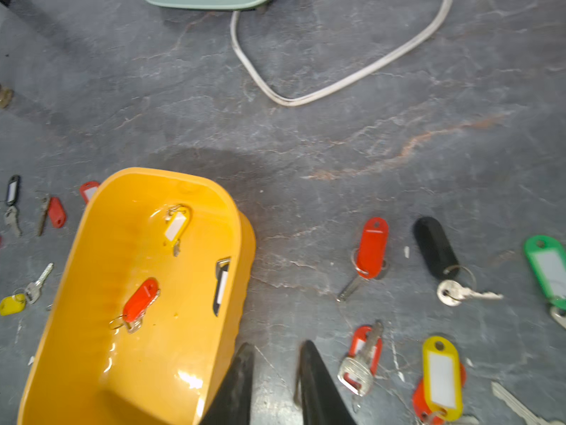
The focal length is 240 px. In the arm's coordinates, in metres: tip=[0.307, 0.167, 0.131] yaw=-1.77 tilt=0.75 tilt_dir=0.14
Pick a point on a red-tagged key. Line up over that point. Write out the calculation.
Red-tagged key: pixel (421, 409)
Spot straight below the gripper: (319, 306)
Offset right in the image ≈ 0.074 m
Offset up in the image ≈ -0.063 m
Image right, in the arm's axes = (cos(yaw), sin(yaw)) = (cos(-1.77), sin(-1.77)) = (-0.198, -0.980)
Image up, in the arm's axes = (-sin(yaw), cos(yaw)) = (0.980, -0.198)
Move = offset right * image right + offset up * image up = 0.074 * (-0.198, -0.980) + (-0.063) * (0.980, -0.198) = (-0.076, -0.060) m
Target = tip + move = (0.307, 0.167) + (-0.076, -0.060) = (0.231, 0.107) m
Distance to move = sqrt((-0.076)^2 + (-0.060)^2) = 0.097 m
Lined up already (within 0.02 m)? 0.097 >= 0.02, so no
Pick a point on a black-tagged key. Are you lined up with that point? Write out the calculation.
Black-tagged key: pixel (440, 259)
Spot straight below the gripper: (319, 306)
Offset right in the image ≈ 0.097 m
Offset up in the image ≈ 0.038 m
Image right, in the arm's axes = (cos(yaw), sin(yaw)) = (cos(-1.77), sin(-1.77)) = (-0.198, -0.980)
Image up, in the arm's axes = (-sin(yaw), cos(yaw)) = (0.980, -0.198)
Move = offset right * image right + offset up * image up = 0.097 * (-0.198, -0.980) + 0.038 * (0.980, -0.198) = (0.018, -0.103) m
Target = tip + move = (0.307, 0.167) + (0.018, -0.103) = (0.325, 0.064) m
Distance to move = sqrt(0.018^2 + (-0.103)^2) = 0.105 m
Lined up (within 0.02 m)? 0.105 >= 0.02, so no
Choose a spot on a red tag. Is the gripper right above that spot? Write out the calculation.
Red tag: pixel (376, 231)
Spot straight below the gripper: (319, 306)
Offset right in the image ≈ 0.052 m
Offset up in the image ≈ 0.060 m
Image right, in the arm's axes = (cos(yaw), sin(yaw)) = (cos(-1.77), sin(-1.77)) = (-0.198, -0.980)
Image up, in the arm's axes = (-sin(yaw), cos(yaw)) = (0.980, -0.198)
Move = offset right * image right + offset up * image up = 0.052 * (-0.198, -0.980) + 0.060 * (0.980, -0.198) = (0.049, -0.063) m
Target = tip + move = (0.307, 0.167) + (0.049, -0.063) = (0.356, 0.104) m
Distance to move = sqrt(0.049^2 + (-0.063)^2) = 0.080 m
Lined up (within 0.02 m)? 0.080 >= 0.02, so no
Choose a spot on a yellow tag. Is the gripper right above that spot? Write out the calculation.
Yellow tag: pixel (440, 355)
Spot straight below the gripper: (319, 306)
Offset right in the image ≈ 0.089 m
Offset up in the image ≈ -0.027 m
Image right, in the arm's axes = (cos(yaw), sin(yaw)) = (cos(-1.77), sin(-1.77)) = (-0.198, -0.980)
Image up, in the arm's axes = (-sin(yaw), cos(yaw)) = (0.980, -0.198)
Move = offset right * image right + offset up * image up = 0.089 * (-0.198, -0.980) + (-0.027) * (0.980, -0.198) = (-0.044, -0.082) m
Target = tip + move = (0.307, 0.167) + (-0.044, -0.082) = (0.263, 0.085) m
Distance to move = sqrt((-0.044)^2 + (-0.082)^2) = 0.093 m
Lined up (within 0.02 m)? 0.093 >= 0.02, so no
